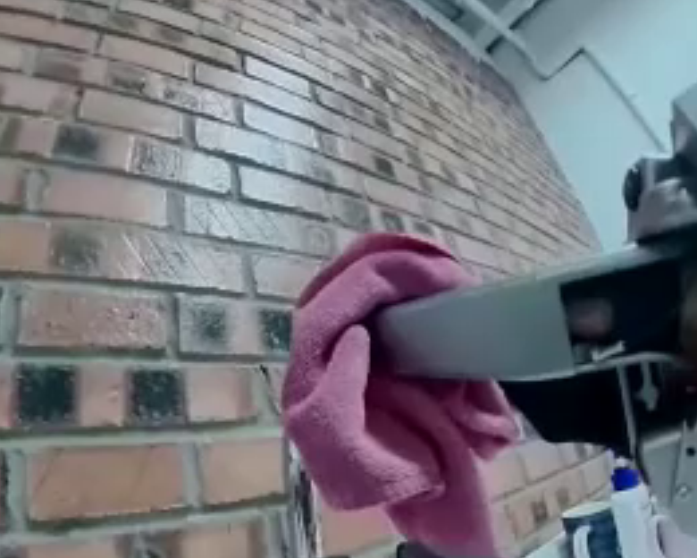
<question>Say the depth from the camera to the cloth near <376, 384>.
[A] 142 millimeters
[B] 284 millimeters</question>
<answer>[A] 142 millimeters</answer>
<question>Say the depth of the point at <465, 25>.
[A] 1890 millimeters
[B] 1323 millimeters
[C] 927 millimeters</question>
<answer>[A] 1890 millimeters</answer>
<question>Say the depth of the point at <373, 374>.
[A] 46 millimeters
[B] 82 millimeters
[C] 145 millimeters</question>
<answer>[C] 145 millimeters</answer>
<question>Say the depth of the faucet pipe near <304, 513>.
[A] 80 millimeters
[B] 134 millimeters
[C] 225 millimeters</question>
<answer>[C] 225 millimeters</answer>
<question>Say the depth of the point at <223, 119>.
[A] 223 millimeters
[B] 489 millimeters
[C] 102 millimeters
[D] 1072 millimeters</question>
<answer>[B] 489 millimeters</answer>
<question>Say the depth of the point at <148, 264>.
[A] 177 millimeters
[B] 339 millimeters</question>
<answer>[B] 339 millimeters</answer>
